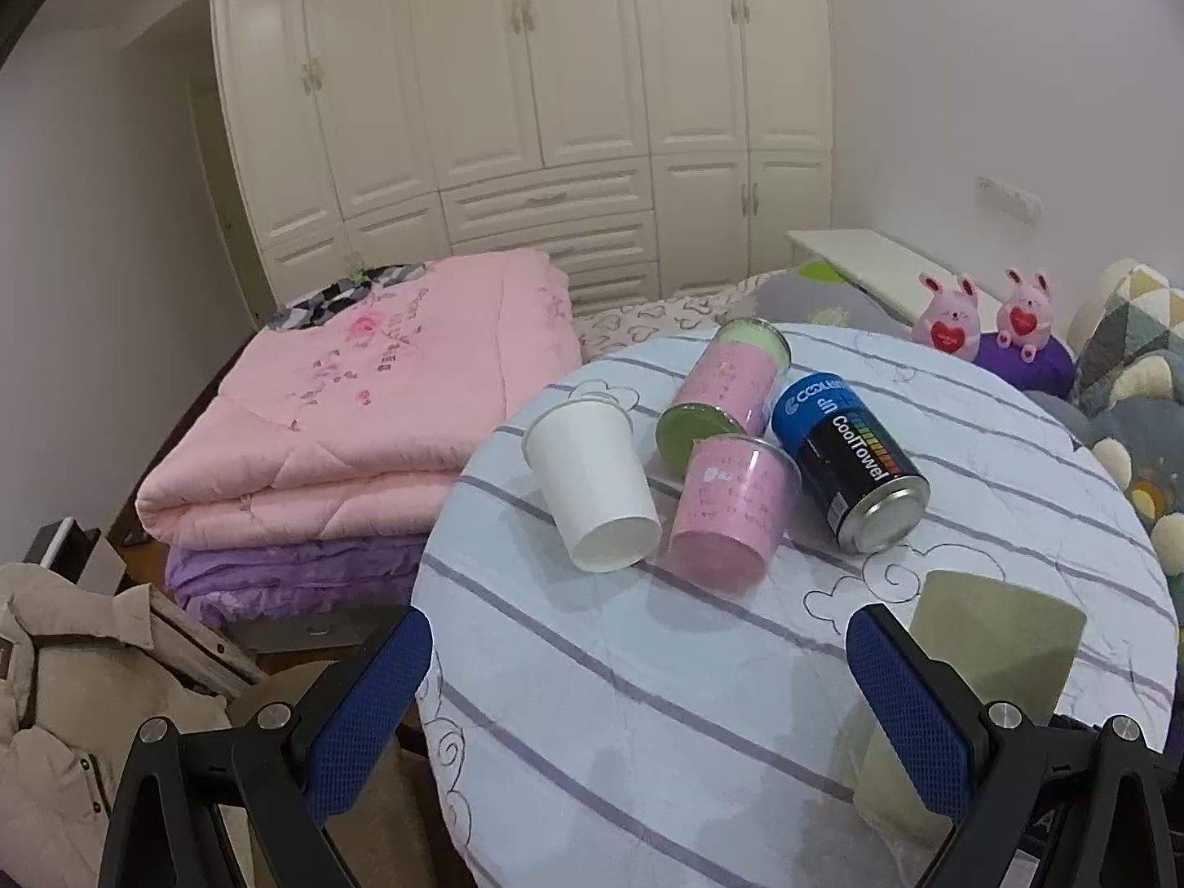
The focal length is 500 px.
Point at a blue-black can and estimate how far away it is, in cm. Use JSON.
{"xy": [851, 466], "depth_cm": 26.2}
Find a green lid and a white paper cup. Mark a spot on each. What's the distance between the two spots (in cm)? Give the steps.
Green lid: pixel (696, 434), depth: about 30.9 cm
White paper cup: pixel (594, 491), depth: about 26.5 cm
Difference in the image plane: about 6.8 cm
Depth difference = 30.9 - 26.5 = 4.4 cm
Distance = sqrt(difference in the image plane^2 + depth difference^2) = sqrt(6.8^2 + 4.4^2) = 8.1 cm
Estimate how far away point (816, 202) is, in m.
1.82
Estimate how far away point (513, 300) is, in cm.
108.4
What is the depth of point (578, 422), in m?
0.29
